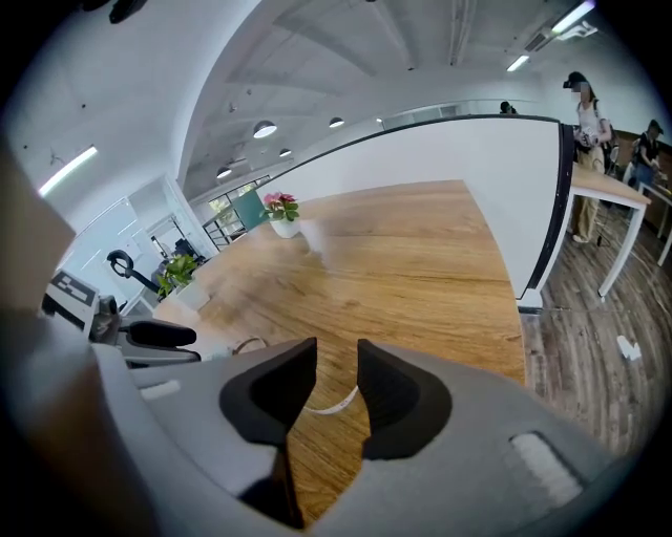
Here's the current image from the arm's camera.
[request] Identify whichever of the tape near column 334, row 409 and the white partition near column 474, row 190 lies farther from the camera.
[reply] Checking the tape near column 334, row 409 against the white partition near column 474, row 190, the farther from the camera turns out to be the white partition.
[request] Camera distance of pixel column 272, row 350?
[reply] The distance between the lens and pixel column 272, row 350 is 7.9 centimetres.
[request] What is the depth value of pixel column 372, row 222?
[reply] Pixel column 372, row 222 sits 39.0 centimetres from the camera.
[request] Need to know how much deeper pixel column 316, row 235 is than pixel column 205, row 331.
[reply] The distance from the camera to pixel column 316, row 235 minus the distance to pixel column 205, row 331 comes out to 19.3 centimetres.
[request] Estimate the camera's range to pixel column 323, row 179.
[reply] The distance from the camera to pixel column 323, row 179 is 80.6 centimetres.
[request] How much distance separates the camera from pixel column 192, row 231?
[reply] Along the camera's viewing axis, pixel column 192, row 231 is 279.0 centimetres out.
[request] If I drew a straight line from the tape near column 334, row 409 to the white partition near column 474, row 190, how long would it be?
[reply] Measured point to point, the tape near column 334, row 409 and the white partition near column 474, row 190 are 78.1 centimetres apart.
